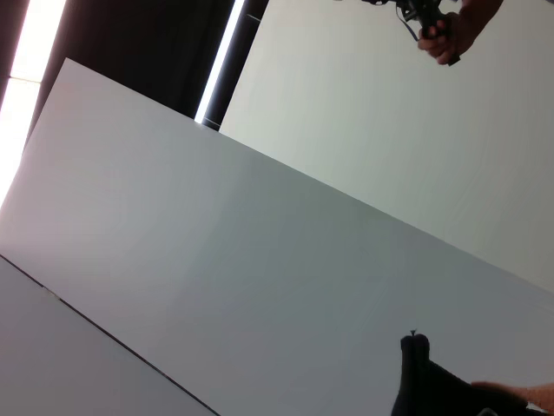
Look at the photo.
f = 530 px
Quick sanity check: the spot at (x=297, y=342) more than 39 centimetres out from the camera?
Yep
distance camera the spot at (x=176, y=55)
Report lengths in centimeters. Reply in plain English.
Maybe 259.4 centimetres.
From this vantage point, how far off is the spot at (x=481, y=76)? Report lengths in centimeters. Reply in plain English.
Depth: 171.5 centimetres.
Can you tell how far the spot at (x=12, y=317) is from the camera? Report lengths in centimeters. Reply in plain English.
That's 81.2 centimetres.
